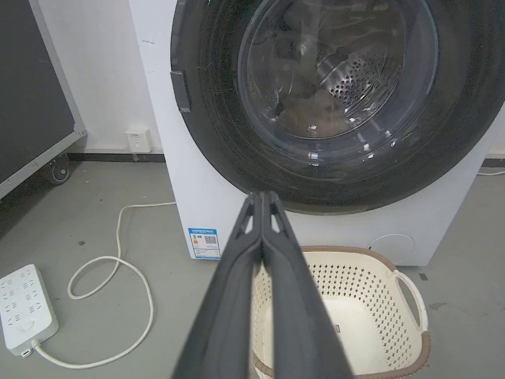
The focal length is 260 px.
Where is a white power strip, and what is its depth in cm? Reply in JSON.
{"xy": [29, 322], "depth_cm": 54.4}
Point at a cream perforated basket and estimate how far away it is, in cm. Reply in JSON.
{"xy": [385, 338], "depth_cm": 50.8}
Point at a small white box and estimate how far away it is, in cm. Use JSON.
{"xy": [139, 140], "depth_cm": 110.3}
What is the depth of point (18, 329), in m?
0.532
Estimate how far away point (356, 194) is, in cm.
46.9
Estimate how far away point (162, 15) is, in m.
0.368
